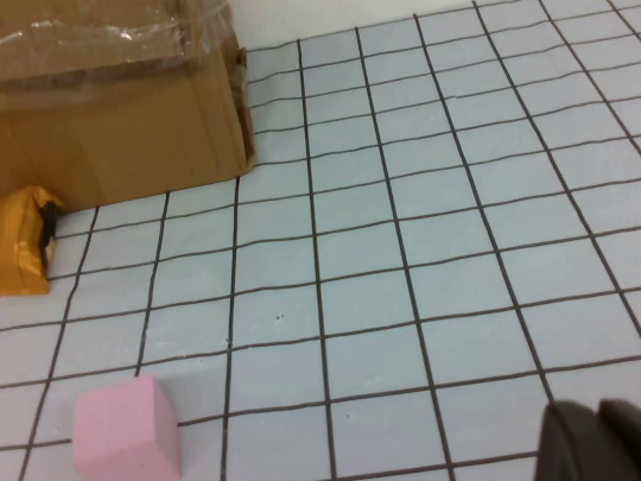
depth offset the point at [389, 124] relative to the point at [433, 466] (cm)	20.8
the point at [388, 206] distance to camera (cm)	46.8
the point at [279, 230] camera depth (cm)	46.3
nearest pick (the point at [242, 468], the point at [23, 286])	point at [242, 468]
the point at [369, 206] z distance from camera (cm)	47.0
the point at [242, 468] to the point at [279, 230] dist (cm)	16.9
